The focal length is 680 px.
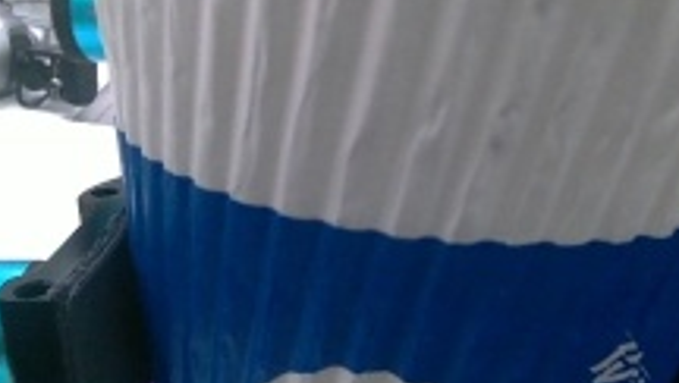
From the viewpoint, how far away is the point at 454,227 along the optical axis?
0.190ft

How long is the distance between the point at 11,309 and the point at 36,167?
452 millimetres

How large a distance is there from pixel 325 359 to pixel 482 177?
24mm

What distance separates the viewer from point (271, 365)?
69mm

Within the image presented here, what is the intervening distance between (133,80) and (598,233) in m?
0.046

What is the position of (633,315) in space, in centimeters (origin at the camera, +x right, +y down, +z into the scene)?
(2.8, 1.2, 6.5)

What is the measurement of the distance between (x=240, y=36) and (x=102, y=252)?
35 millimetres

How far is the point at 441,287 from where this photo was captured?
6.1cm

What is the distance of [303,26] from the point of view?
0.053 m

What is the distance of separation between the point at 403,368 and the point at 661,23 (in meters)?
0.037

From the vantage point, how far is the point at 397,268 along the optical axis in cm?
6.0

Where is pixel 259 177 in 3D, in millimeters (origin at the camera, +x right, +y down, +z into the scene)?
(-7, -1, 60)

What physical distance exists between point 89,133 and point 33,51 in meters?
1.515

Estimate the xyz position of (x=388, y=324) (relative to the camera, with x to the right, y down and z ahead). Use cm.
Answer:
(0.5, 1.2, 6.3)

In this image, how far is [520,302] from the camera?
6.2 cm

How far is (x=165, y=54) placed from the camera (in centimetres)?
6.2

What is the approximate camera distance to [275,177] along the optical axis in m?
0.060

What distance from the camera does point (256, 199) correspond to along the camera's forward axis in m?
0.061
